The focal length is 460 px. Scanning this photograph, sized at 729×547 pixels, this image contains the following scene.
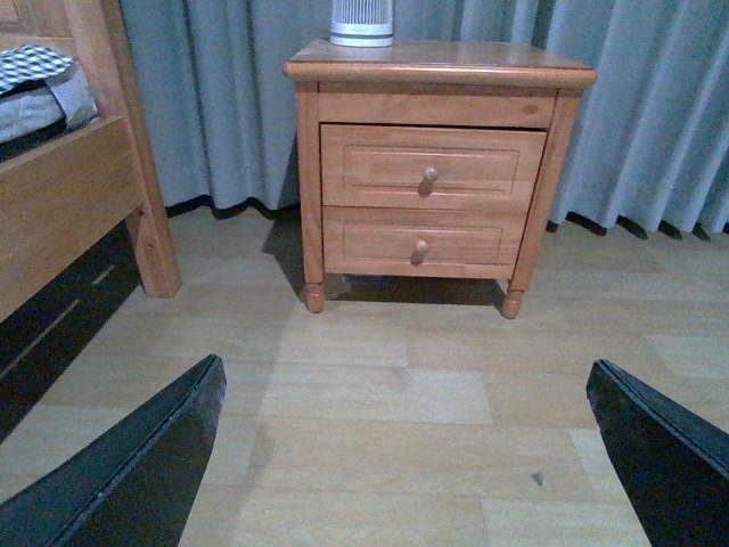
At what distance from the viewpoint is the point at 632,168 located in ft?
3.82

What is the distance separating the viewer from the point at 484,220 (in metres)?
0.81

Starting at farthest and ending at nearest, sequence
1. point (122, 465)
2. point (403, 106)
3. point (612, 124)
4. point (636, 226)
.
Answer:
point (636, 226)
point (612, 124)
point (403, 106)
point (122, 465)

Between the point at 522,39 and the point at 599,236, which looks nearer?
the point at 522,39

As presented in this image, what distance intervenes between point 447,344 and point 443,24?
0.66 meters

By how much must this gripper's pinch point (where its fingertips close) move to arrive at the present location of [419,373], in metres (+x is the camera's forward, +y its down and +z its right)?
(0.713, 0.145, 0.091)

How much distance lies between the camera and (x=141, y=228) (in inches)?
33.41

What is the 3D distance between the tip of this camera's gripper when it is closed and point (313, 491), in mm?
580

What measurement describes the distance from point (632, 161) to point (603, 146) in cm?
9.0

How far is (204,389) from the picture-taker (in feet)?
0.29

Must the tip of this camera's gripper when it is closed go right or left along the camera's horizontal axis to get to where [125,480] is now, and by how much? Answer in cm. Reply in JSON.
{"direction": "left", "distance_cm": 4.4}

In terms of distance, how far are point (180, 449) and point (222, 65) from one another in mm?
1115

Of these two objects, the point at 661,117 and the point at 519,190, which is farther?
the point at 661,117

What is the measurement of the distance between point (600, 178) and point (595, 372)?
1259 millimetres

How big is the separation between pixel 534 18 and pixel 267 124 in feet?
2.04

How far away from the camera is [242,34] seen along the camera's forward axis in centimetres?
100.3

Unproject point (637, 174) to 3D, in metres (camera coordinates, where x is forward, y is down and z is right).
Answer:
(1.177, -0.274, 0.713)

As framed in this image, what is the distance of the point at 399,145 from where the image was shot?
2.445 ft

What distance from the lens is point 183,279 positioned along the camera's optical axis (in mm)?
1038

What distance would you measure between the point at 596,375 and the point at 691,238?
1484mm

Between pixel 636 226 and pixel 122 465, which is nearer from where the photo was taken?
pixel 122 465

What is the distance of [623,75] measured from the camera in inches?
40.70

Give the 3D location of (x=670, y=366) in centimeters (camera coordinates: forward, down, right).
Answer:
(83.6, 16.0, 56.9)

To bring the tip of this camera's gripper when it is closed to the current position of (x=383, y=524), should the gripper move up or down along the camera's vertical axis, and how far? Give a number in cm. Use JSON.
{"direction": "down", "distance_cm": 29.1}

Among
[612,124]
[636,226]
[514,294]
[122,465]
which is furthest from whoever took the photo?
[636,226]

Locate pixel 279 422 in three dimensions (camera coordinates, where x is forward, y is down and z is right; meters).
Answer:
(0.708, 0.222, -0.132)

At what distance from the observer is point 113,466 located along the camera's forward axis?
0.219ft
